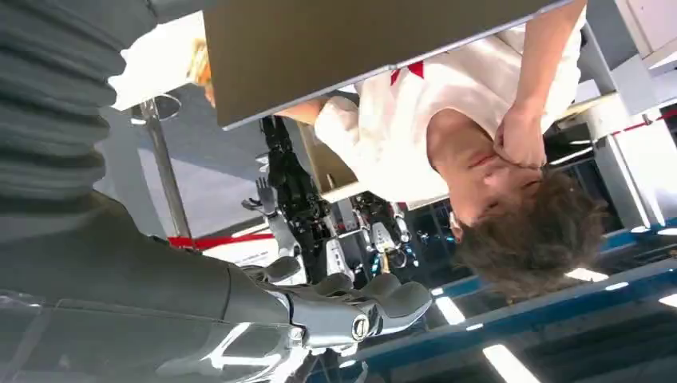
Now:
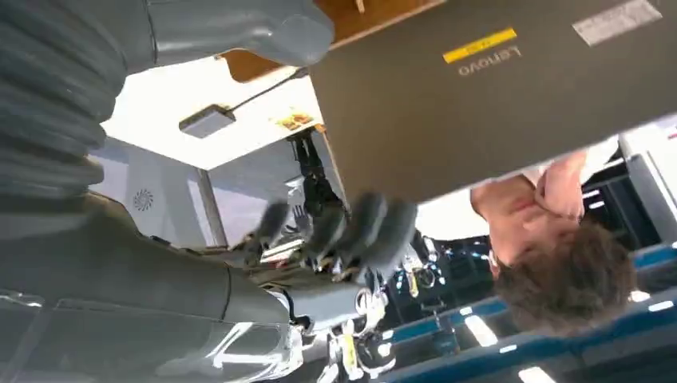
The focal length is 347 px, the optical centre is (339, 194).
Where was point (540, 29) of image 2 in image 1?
out of view
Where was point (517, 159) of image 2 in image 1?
[438, 42]
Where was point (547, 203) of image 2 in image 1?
[506, 152]
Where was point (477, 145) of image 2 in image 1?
[391, 27]
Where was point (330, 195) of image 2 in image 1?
[296, 168]
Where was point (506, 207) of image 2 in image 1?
[464, 163]
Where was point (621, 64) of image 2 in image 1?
out of view
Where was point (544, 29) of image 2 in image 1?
out of view
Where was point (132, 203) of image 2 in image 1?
hidden
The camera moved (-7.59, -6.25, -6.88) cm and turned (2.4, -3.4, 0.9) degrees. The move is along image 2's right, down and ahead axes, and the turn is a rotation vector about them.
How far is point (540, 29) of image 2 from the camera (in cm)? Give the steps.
In image 1: out of view, so can't triangulate
Depth by eye ≈ 33.6 cm
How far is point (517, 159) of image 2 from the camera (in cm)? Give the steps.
In image 1: (438, 42)
Lens distortion: small
Without the rotation = (438, 42) rotated by (-2.4, 3.4, -0.9) degrees = (456, 55)
Disparity in y = 55 - 159 = -104 px
Pixels from centre = 55 - 194 = -139 px
Depth = (focal length × move down - pixels from centre × move ahead) / disparity = (347 × (-6.25) - (-139) × (-6.88)) / (-104) = (-2168.75 - 956.32) / (-104) = -3125.07 / (-104) = 30.0 cm
